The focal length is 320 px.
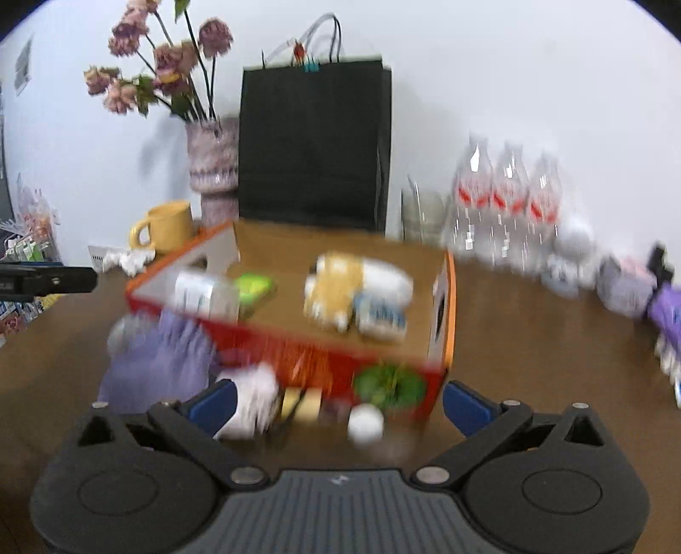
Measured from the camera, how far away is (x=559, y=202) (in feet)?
1.347

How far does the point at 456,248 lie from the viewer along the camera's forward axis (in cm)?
53.4

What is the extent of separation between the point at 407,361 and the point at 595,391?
0.855ft

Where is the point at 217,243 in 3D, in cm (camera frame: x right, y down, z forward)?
(-18.3, -9.3, 43.5)

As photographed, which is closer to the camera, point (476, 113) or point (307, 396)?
point (307, 396)

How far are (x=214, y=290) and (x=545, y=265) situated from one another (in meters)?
0.536

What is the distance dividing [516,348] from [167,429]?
1.219ft

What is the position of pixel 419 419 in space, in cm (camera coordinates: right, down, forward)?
(6.5, 9.4, 24.9)

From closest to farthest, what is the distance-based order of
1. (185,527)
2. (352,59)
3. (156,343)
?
1. (185,527)
2. (156,343)
3. (352,59)

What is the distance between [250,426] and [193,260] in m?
0.256

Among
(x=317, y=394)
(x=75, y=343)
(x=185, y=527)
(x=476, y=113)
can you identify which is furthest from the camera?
(x=476, y=113)

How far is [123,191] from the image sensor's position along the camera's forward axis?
79.6 cm

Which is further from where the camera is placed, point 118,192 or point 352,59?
point 118,192

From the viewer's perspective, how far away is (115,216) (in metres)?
0.870

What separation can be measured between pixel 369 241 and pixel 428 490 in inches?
15.15

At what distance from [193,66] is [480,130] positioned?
0.500m

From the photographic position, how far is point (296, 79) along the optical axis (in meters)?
0.405

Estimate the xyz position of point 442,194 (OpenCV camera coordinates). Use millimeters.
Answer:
(183, -203, 531)

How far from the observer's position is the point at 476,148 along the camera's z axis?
43.4cm

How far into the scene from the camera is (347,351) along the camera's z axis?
8.93 inches

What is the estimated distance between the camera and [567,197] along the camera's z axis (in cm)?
44.0

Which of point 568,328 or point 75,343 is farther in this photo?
point 568,328

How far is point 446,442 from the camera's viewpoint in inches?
9.31
